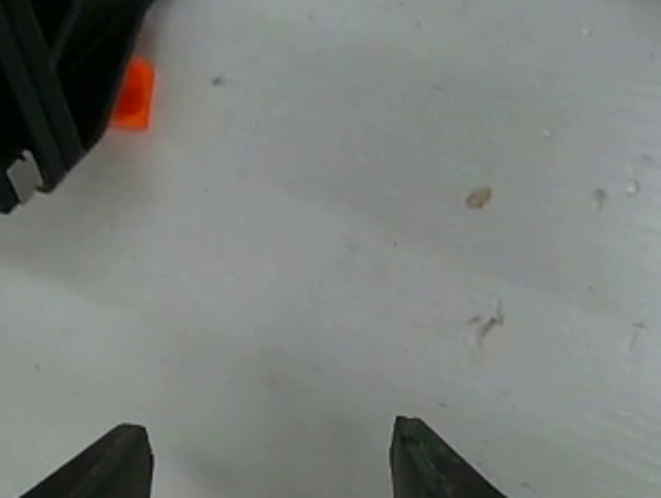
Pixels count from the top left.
### does the surface at <445, 386> exceed 10 inches in distance from the camera
Nope

### does the surface at <542, 175> exceed 5 inches in distance from the camera
Yep

### does the surface at <279, 202> exceed 4 inches in distance from the camera
Yep

### does the surface at <633, 54> exceed 17 inches in distance from the camera
Nope

### does the surface at <441, 341> exceed 10 inches in distance from the camera
Nope

### does the surface at <200, 127> exceed 17 inches in distance from the camera
Nope

### Tell me the distance from the camera to the surface at <78, 355>. (in inches)
Looks like 9 inches.

